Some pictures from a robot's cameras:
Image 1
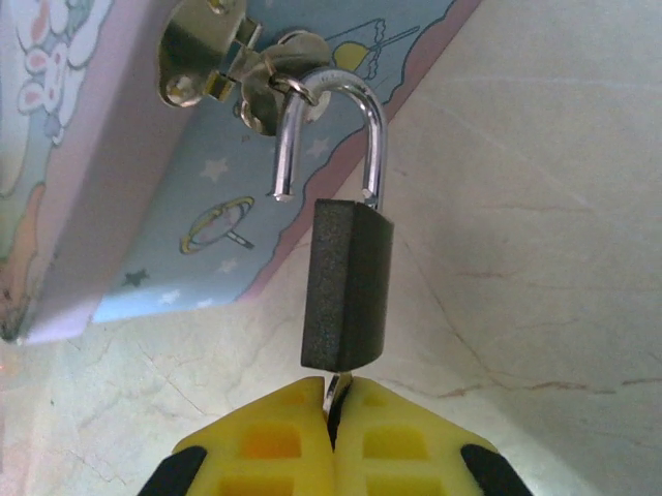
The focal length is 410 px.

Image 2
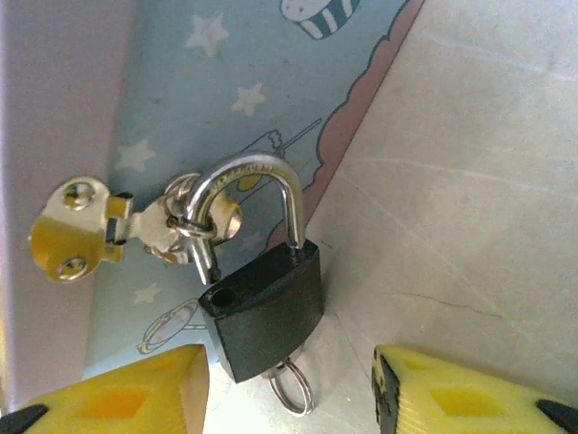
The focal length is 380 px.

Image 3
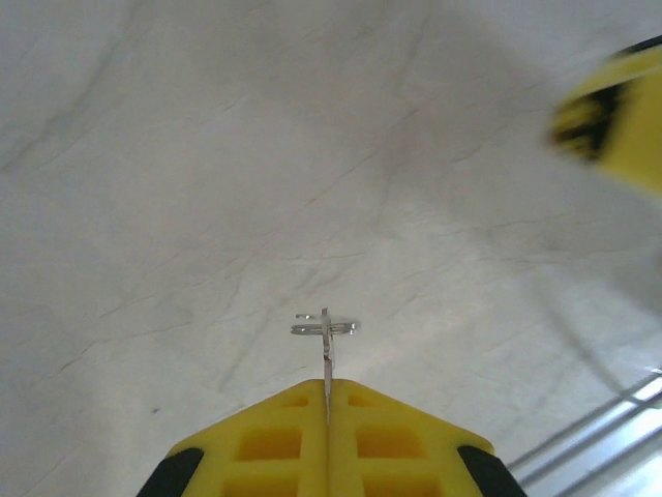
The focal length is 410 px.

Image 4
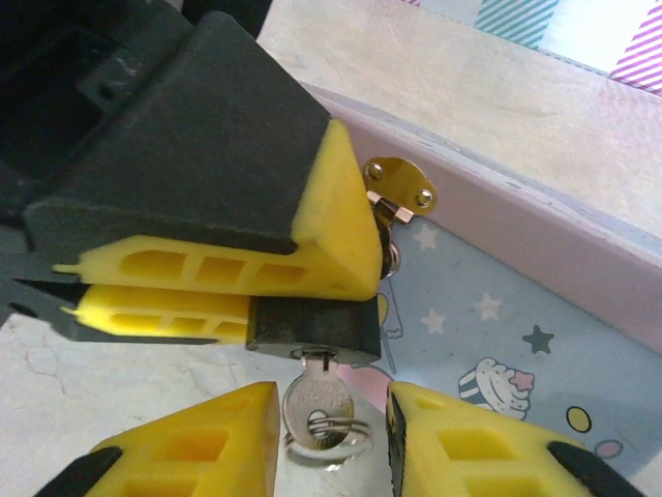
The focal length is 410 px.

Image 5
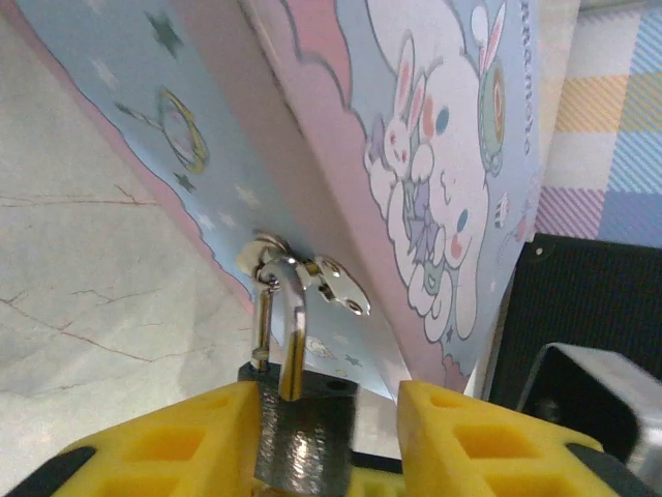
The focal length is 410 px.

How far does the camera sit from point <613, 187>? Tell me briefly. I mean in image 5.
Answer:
It's roughly 0.585 m from the lens.
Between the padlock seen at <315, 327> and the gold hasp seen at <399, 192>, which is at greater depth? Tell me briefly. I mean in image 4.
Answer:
The more distant is the gold hasp.
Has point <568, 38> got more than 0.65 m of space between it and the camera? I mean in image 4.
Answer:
Nope.
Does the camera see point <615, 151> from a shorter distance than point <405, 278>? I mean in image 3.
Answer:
Yep.
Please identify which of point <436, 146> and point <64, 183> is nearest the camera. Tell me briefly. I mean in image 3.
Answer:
Point <64, 183> is the nearer one.
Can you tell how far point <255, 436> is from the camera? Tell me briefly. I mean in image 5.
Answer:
Close to 0.086 m.
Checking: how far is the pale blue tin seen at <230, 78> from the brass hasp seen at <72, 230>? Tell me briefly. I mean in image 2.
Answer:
About 0.039 m apart.
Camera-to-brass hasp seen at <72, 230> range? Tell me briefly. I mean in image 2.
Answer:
About 0.067 m from the camera.
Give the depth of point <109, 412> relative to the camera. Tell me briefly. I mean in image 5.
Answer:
About 0.122 m from the camera.
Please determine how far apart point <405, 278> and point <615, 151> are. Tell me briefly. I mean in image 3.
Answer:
Estimated: 0.176 m.
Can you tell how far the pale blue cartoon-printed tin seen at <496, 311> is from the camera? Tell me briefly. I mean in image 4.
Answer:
Roughly 0.101 m from the viewpoint.
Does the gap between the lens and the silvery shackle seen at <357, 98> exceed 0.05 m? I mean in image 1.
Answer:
Yep.
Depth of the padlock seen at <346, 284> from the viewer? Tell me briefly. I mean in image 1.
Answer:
It's 0.069 m away.
